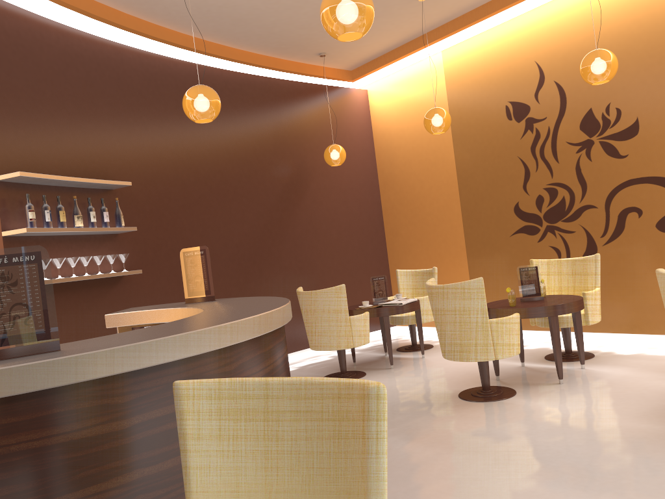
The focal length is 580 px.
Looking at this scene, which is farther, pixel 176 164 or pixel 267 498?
pixel 176 164

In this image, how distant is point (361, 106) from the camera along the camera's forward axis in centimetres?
885

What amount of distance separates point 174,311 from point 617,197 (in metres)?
4.76

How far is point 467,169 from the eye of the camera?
25.0ft

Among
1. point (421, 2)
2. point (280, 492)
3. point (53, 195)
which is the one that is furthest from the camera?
point (421, 2)

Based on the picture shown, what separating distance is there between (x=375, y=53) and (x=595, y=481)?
634cm

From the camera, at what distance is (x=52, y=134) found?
5188 millimetres

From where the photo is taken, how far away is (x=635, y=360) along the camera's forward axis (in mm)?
5391

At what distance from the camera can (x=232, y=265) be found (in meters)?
7.03

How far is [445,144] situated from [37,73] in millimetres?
4994

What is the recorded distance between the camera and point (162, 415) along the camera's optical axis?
2266mm

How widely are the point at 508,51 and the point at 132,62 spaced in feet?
14.4

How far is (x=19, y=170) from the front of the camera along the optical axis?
482cm

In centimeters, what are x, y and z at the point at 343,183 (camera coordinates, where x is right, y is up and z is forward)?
(16, 97, 850)

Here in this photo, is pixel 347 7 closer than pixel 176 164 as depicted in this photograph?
Yes

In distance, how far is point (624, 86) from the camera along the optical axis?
235 inches

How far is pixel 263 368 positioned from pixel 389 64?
6.21 m

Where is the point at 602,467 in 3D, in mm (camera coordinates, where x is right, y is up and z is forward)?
(1479, -1195, 3158)

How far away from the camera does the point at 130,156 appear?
19.7 ft

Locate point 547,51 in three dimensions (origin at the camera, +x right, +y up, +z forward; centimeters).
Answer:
(247, 227, 660)

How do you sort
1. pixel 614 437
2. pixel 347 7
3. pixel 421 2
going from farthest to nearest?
pixel 421 2
pixel 614 437
pixel 347 7

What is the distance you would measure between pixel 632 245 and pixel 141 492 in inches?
219

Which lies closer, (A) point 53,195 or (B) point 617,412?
(B) point 617,412
